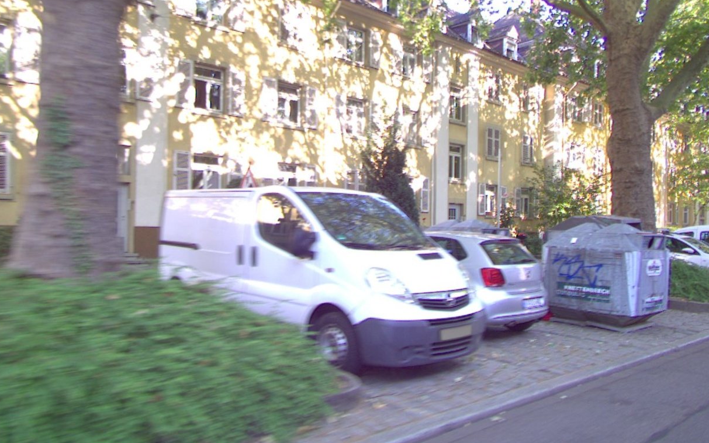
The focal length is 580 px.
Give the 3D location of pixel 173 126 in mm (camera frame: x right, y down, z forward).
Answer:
(-5808, -2926, 18197)

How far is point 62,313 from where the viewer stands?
4.07m

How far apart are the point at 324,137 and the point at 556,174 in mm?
17439

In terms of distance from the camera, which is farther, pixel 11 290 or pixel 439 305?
pixel 439 305

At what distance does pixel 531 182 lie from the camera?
33.7m

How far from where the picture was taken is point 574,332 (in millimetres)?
8800

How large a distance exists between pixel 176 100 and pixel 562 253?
13.1 metres

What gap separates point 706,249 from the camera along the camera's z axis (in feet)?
50.9

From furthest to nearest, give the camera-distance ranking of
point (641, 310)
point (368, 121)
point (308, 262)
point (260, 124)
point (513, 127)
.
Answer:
point (513, 127) → point (368, 121) → point (260, 124) → point (641, 310) → point (308, 262)

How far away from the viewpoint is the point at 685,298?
1187 centimetres

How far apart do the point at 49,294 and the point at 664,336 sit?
8.18m

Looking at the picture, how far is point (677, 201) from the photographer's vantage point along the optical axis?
159ft

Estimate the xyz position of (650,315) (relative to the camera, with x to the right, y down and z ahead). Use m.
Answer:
(4.85, 1.50, 9.94)

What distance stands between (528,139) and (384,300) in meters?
29.7

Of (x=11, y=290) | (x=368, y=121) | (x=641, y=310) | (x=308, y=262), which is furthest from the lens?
(x=368, y=121)

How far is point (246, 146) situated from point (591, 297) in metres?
13.6

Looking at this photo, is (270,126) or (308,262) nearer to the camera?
(308,262)

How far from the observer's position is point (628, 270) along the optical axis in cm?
904

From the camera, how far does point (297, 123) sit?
21928mm

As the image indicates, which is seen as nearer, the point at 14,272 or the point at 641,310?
the point at 14,272

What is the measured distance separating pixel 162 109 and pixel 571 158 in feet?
85.4

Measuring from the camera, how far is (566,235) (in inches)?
390

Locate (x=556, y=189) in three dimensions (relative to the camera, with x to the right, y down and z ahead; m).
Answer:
(9.86, -1.51, 29.45)
